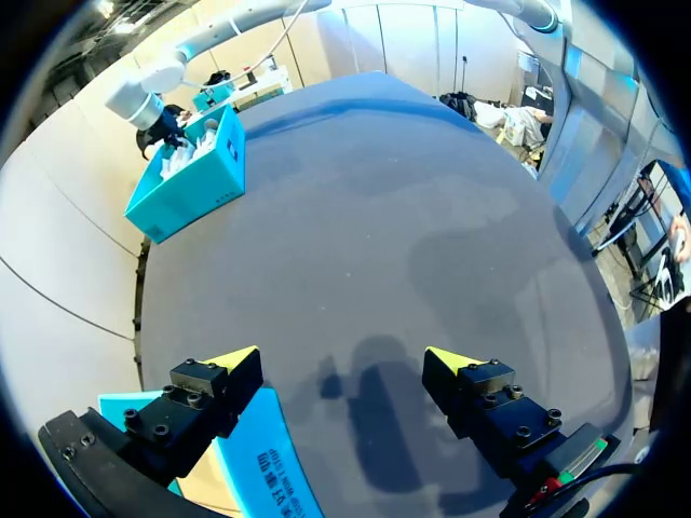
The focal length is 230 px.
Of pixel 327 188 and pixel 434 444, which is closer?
pixel 434 444

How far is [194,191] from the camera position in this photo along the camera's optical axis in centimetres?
40.6

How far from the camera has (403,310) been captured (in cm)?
29.8

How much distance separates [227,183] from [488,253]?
523mm

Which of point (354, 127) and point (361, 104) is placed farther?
point (361, 104)

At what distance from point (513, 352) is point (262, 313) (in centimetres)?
37.5

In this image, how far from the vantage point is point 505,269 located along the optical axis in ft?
0.960

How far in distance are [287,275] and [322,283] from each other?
60 millimetres

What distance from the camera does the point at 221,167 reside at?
392 mm

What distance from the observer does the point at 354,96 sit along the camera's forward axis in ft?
2.121

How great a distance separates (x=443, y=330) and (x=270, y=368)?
0.243 meters

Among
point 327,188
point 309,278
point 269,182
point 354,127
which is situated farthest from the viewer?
point 354,127

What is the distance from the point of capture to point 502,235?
31.9 centimetres

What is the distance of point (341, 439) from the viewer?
22.9cm

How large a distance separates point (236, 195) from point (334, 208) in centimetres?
24.3

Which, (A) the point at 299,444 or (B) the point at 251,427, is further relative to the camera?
(A) the point at 299,444

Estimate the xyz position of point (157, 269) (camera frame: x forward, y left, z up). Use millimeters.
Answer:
(426, 460, -12)

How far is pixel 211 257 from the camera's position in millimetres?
403

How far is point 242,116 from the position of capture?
75.8 cm

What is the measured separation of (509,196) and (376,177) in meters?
0.276

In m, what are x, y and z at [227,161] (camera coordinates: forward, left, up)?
(0.411, 0.250, 0.223)

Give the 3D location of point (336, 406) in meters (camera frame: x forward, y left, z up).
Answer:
(0.252, 0.009, -0.181)

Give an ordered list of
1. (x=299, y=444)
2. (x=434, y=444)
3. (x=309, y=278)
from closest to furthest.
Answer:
(x=434, y=444) → (x=299, y=444) → (x=309, y=278)
